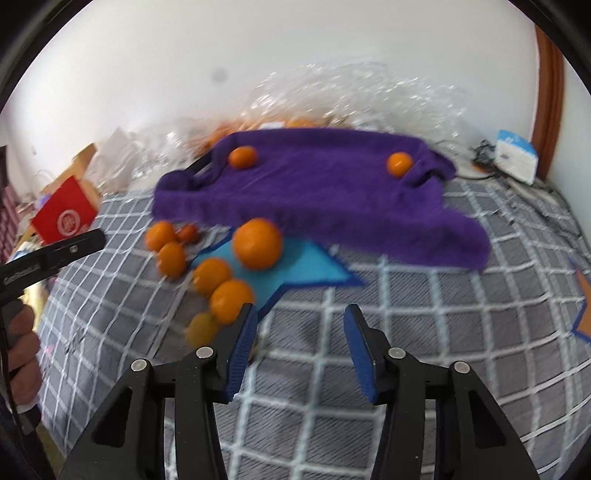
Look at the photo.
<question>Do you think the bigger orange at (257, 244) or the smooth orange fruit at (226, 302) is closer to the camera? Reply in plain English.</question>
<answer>Between the bigger orange at (257, 244) and the smooth orange fruit at (226, 302), the one closer to the camera is the smooth orange fruit.</answer>
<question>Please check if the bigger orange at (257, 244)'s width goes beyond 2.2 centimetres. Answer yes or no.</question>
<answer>yes</answer>
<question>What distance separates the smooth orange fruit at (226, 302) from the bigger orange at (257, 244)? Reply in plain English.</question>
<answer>The real-world distance between the smooth orange fruit at (226, 302) and the bigger orange at (257, 244) is approximately 51 millimetres.</answer>
